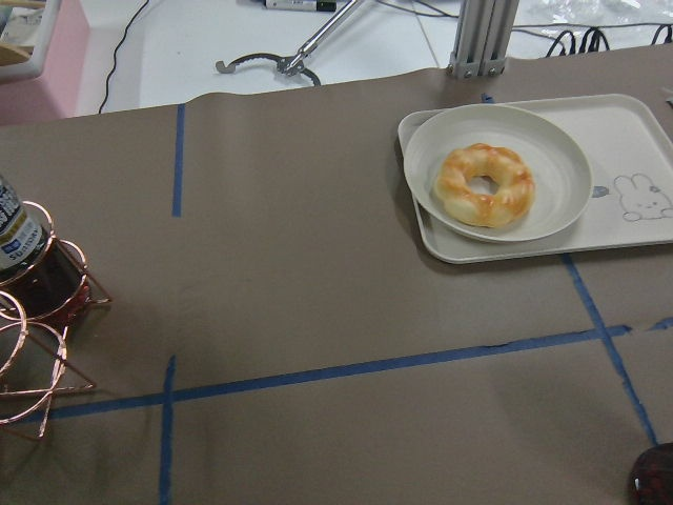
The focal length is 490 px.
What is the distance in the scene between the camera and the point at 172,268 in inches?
20.00

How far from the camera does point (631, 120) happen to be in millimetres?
593

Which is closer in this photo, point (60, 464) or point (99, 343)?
point (60, 464)

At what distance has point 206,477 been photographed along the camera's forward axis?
0.397 m

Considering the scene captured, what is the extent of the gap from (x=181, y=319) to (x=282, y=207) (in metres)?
0.162

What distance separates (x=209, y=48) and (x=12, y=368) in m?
0.654

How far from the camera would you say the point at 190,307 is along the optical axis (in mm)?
482

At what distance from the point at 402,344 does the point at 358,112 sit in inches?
12.53

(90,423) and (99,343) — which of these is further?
(99,343)

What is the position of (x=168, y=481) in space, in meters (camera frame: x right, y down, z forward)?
(-0.137, 0.184, 0.397)

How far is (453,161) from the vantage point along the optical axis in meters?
0.525

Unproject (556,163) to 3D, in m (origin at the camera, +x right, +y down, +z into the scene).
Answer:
(0.247, -0.103, 0.549)

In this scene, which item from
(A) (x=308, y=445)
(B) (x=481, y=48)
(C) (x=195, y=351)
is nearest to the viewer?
(A) (x=308, y=445)

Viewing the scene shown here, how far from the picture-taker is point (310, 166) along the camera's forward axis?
0.577 meters

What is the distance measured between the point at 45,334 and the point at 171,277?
12.8 cm

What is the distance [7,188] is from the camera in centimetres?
37.6

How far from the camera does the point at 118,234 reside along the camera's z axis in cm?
53.6

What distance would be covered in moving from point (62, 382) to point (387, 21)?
0.800 meters

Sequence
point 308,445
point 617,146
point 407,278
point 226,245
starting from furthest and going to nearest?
point 617,146 → point 226,245 → point 407,278 → point 308,445

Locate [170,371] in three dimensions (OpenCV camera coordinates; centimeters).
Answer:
(-15.2, 10.7, 44.7)

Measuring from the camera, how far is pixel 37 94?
71.8 cm

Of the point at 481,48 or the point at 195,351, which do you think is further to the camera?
the point at 481,48

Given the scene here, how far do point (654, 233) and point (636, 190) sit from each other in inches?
2.22
